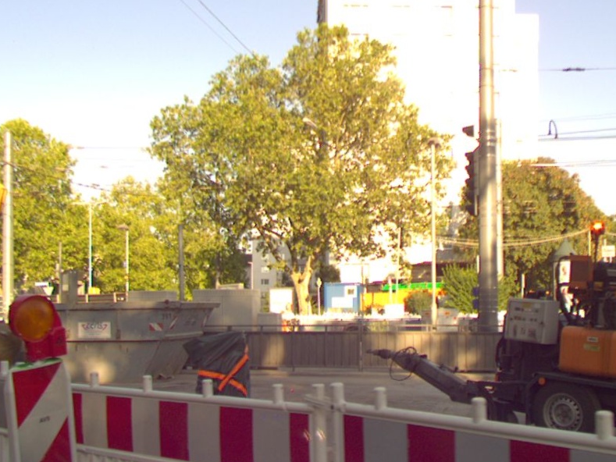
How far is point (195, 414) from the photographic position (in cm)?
1027

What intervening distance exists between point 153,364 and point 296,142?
106 ft

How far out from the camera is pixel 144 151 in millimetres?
46303

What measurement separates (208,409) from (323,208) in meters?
31.7

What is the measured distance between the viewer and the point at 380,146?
5306 centimetres

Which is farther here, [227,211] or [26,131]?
[26,131]

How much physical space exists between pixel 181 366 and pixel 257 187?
27760mm

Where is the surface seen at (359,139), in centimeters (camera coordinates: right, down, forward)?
(330, -563, 5029)

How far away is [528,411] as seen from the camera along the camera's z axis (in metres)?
7.05

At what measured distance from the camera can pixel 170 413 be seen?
10462 mm

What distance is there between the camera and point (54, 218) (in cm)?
6465

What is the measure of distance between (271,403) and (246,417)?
1359 mm

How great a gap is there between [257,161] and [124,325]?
28.2 m

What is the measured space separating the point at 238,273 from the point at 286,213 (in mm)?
25816

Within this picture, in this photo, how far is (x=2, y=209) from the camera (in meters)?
16.2

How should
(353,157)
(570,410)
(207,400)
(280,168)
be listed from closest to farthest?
(570,410)
(207,400)
(280,168)
(353,157)

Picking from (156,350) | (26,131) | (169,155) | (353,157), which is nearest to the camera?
(156,350)

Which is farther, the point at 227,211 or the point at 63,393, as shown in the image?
the point at 227,211

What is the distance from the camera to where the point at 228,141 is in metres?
42.1

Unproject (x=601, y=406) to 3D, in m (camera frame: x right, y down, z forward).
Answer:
(2.62, 1.52, 6.83)

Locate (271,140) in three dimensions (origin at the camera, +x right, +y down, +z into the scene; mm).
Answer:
(-2011, -4859, 43589)

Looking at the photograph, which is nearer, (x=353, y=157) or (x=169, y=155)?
(x=169, y=155)

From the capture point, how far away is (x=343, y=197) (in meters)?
43.5
